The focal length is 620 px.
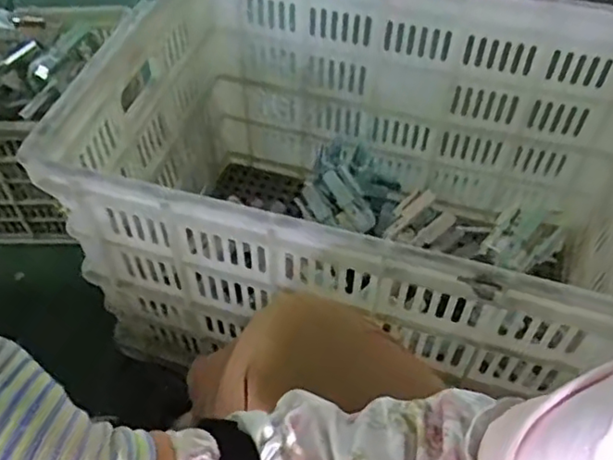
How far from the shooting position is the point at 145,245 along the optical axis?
70.6cm

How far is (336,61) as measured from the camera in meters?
0.971

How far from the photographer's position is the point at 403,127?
1.018 m

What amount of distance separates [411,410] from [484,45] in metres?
0.661

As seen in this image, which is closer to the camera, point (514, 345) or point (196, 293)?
point (514, 345)

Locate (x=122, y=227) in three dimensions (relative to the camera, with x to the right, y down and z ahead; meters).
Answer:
(-0.207, -0.001, 0.693)

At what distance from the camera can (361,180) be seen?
0.956 meters

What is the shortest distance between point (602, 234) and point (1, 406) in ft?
2.672

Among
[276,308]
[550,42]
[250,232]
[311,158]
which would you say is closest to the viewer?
[276,308]

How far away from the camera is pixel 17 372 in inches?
10.50

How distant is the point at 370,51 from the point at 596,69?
300 millimetres

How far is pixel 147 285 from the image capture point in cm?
76.7

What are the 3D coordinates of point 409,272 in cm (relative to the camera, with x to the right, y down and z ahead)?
(9.4, 4.1, 57.7)

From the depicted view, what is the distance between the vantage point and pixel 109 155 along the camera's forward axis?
79.0 cm

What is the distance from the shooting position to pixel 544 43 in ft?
2.758

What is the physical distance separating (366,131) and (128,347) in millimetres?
511

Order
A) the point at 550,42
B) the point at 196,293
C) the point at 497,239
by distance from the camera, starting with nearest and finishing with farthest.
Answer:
the point at 196,293, the point at 550,42, the point at 497,239

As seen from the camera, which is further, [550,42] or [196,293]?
[550,42]

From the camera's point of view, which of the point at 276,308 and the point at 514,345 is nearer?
the point at 276,308

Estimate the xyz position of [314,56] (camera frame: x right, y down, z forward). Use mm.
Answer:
(9, -255, 977)

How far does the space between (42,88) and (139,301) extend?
0.326 metres

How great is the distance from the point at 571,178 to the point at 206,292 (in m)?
0.591

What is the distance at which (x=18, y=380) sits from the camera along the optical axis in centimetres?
26.4
